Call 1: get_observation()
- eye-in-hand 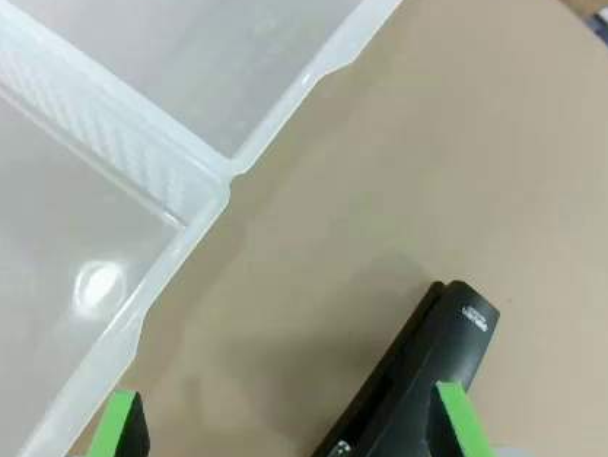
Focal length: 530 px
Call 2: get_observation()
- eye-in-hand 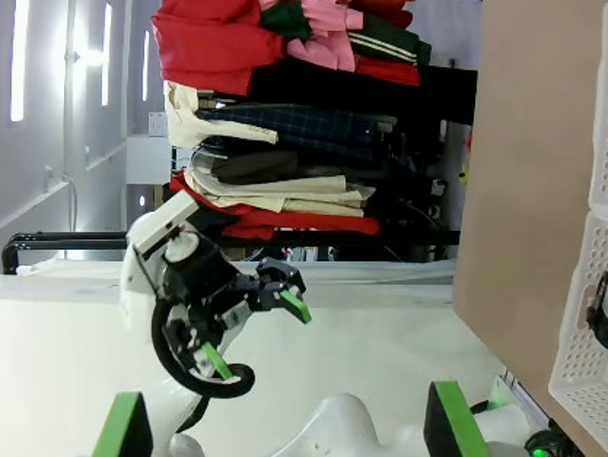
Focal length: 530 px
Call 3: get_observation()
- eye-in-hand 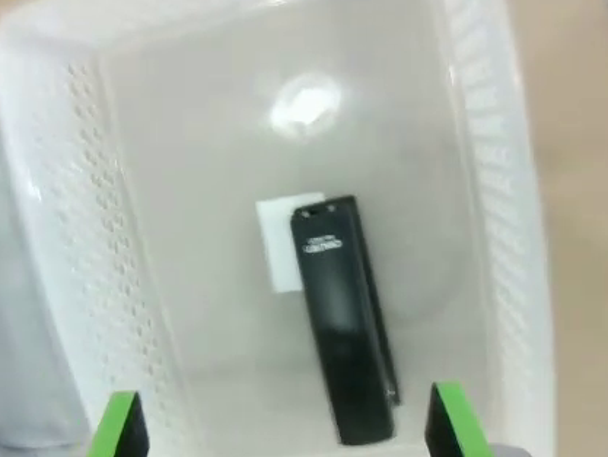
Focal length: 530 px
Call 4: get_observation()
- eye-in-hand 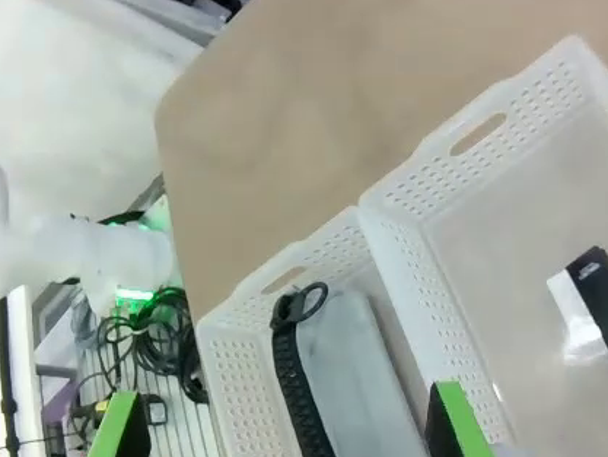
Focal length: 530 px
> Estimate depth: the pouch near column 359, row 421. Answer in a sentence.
The distance from the camera to the pouch near column 359, row 421 is 0.415 meters.
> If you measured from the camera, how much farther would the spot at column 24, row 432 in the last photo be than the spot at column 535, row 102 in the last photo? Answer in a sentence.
The spot at column 24, row 432 in the last photo sits deeper in the scene than the spot at column 535, row 102 in the last photo, by 0.606 meters.
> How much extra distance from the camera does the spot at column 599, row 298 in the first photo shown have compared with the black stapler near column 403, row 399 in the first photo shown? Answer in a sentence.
Along the optical axis, the spot at column 599, row 298 in the first photo shown is offset behind the black stapler near column 403, row 399 in the first photo shown by 0.082 meters.
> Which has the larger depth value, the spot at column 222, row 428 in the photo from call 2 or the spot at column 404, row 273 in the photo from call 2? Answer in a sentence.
Between the spot at column 222, row 428 in the photo from call 2 and the spot at column 404, row 273 in the photo from call 2, the greater distance from the camera belongs to the spot at column 404, row 273 in the photo from call 2.
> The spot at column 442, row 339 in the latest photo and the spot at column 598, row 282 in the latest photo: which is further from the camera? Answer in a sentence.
Of the spot at column 442, row 339 in the latest photo and the spot at column 598, row 282 in the latest photo, the more remote from the camera is the spot at column 442, row 339 in the latest photo.
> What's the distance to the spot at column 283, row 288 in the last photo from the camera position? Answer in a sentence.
Along the camera's viewing axis, the spot at column 283, row 288 in the last photo is 0.486 meters out.
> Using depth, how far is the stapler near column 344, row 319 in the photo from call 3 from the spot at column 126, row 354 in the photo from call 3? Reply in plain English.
Straight-line distance, the stapler near column 344, row 319 in the photo from call 3 to the spot at column 126, row 354 in the photo from call 3: 0.116 meters.
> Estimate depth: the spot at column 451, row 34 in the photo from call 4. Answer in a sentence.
The spot at column 451, row 34 in the photo from call 4 lies at roughly 0.479 meters from the camera.
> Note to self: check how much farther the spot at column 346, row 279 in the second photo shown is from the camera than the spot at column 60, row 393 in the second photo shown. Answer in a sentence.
Behind the spot at column 60, row 393 in the second photo shown, at a greater camera distance, sits the spot at column 346, row 279 in the second photo shown, by 0.408 meters.
